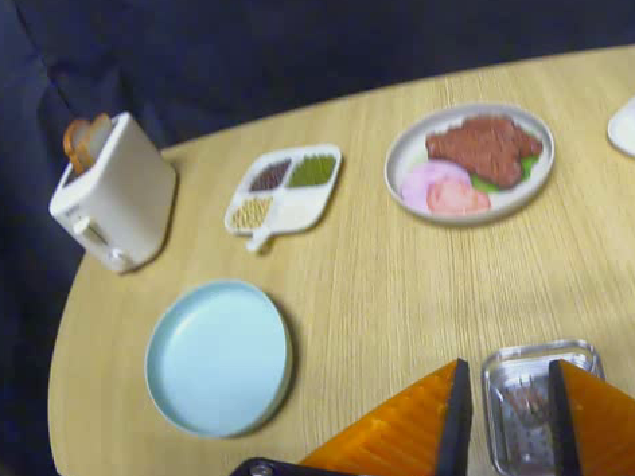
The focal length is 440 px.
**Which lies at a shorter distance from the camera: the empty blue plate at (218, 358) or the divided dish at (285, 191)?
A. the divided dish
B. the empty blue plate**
B. the empty blue plate

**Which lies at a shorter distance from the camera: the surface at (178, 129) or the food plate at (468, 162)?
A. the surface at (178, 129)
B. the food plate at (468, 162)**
B. the food plate at (468, 162)

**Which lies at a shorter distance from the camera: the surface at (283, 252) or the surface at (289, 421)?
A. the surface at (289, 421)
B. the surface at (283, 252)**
A. the surface at (289, 421)

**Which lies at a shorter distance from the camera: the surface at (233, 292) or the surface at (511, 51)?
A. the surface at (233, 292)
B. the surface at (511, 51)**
A. the surface at (233, 292)

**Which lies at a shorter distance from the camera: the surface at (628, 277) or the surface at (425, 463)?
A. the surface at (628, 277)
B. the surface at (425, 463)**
B. the surface at (425, 463)

